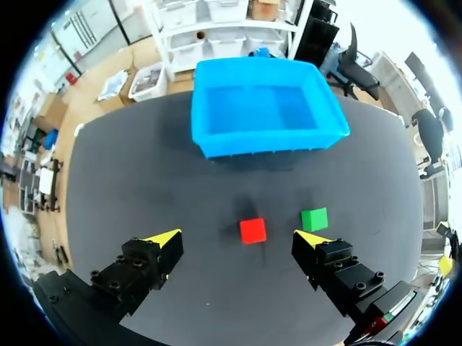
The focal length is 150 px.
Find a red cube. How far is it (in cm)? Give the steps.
Location: (253, 231)
Edges: (240, 232), (265, 229)
Apparent size = √((265 - 240)² + (232 - 229)²) = 25 px
Physical size ≈ 3.2 cm
Distance = focal length × physical size / apparent size = 150 × 3.2 / 25 = 19.2 cm
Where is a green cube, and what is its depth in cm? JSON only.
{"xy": [315, 219], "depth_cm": 19.1}
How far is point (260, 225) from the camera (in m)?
0.188
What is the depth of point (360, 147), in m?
0.258
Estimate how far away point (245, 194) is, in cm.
22.5
